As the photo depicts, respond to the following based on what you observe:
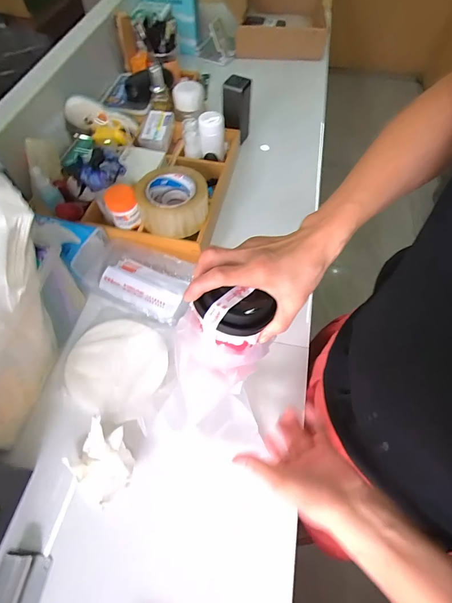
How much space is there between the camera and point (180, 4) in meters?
0.867

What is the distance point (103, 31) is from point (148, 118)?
252 millimetres

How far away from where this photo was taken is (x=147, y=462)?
0.427m

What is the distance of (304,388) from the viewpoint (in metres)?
0.485

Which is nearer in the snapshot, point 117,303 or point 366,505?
point 366,505

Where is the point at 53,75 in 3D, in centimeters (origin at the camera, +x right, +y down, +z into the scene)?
(-35.9, -47.1, 66.5)

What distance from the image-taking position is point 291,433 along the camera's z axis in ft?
1.284

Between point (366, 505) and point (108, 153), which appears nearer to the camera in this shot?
point (366, 505)

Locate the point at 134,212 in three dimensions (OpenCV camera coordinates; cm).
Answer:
(-15.5, -15.1, 54.1)

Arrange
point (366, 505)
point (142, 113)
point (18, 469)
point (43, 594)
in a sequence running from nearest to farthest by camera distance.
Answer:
point (366, 505)
point (43, 594)
point (18, 469)
point (142, 113)

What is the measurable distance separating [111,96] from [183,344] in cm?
73.7

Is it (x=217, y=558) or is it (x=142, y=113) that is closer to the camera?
(x=217, y=558)

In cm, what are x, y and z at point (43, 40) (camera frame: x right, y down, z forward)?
(-77.6, -110.7, 135.9)

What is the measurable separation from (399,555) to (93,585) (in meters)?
0.333

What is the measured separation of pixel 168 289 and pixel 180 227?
10.6cm

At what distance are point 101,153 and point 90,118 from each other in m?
0.190

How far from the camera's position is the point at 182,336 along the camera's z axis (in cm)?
33.5

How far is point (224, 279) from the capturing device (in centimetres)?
30.1

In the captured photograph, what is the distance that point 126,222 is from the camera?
54.8cm

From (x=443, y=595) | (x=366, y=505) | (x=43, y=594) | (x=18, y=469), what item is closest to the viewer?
(x=443, y=595)

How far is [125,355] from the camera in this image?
0.482 m

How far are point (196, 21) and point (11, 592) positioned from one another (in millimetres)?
1261

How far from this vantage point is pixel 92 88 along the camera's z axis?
744 millimetres
